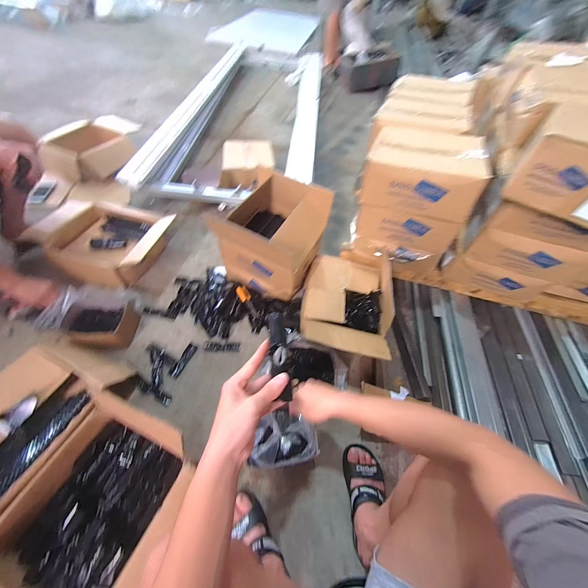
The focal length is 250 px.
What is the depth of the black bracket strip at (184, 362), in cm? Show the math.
Opposite edges: (195, 344), (170, 377)
True span ≈ 14.2 cm
Span in the image = √((195 − 170)² + (377 − 344)²) = 41 px
Depth = focal length × true span / span in the image = 250 × 14.2 / 41 = 86.6 cm
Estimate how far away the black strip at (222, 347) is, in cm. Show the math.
Opposite edges: (203, 347), (240, 347)
True span ≈ 13.6 cm
Span in the image = 240 − 203 = 37 px
Depth = focal length × true span / span in the image = 250 × 13.6 / 37 = 91.9 cm
